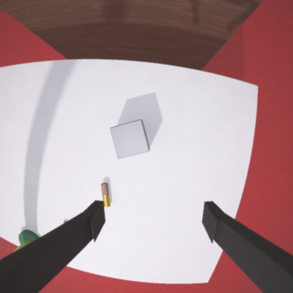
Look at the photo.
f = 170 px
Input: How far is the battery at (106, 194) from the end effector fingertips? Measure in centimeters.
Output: about 22.5 cm
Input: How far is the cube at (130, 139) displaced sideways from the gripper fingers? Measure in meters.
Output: 0.039 m left
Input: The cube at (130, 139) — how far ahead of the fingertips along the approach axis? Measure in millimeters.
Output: about 153 mm
